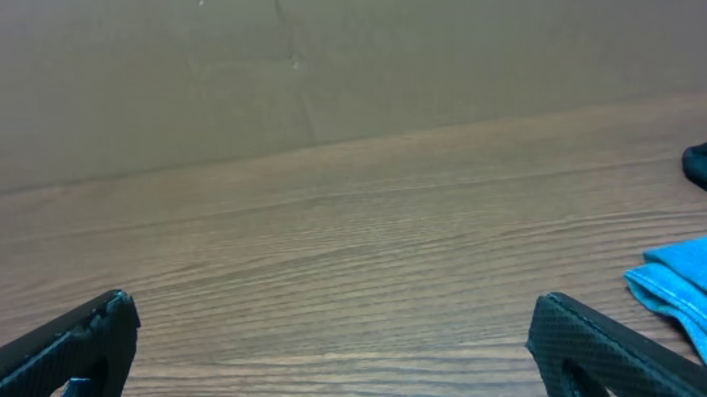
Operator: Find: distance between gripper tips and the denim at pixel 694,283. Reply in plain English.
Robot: From the end effector fingertips to the denim at pixel 694,283 it is 29.3 cm.
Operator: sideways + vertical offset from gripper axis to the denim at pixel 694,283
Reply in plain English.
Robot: To center the denim at pixel 694,283 on the tool axis, the gripper moves 23.0 cm to the right and 11.3 cm down.
